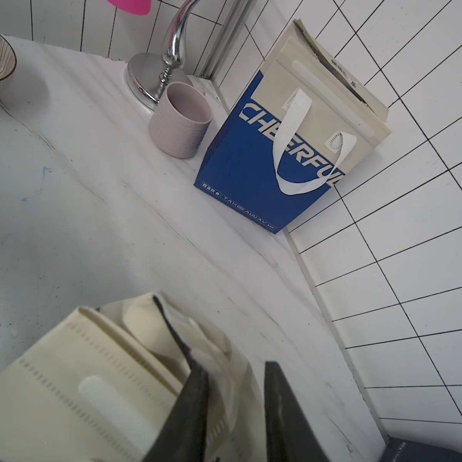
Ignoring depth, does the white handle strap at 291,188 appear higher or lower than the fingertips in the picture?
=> higher
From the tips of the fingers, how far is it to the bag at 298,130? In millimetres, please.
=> 359 millimetres
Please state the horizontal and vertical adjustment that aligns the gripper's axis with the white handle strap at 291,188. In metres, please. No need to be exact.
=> right: 0.09 metres, down: 0.05 metres
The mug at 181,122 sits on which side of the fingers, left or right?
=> left
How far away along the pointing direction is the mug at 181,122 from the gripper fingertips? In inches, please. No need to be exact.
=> 16 inches
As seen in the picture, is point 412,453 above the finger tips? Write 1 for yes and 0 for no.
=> 0
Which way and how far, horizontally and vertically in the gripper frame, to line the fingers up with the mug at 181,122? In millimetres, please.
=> left: 98 millimetres, up: 45 millimetres
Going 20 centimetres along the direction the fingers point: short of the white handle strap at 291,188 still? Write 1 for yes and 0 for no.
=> 1
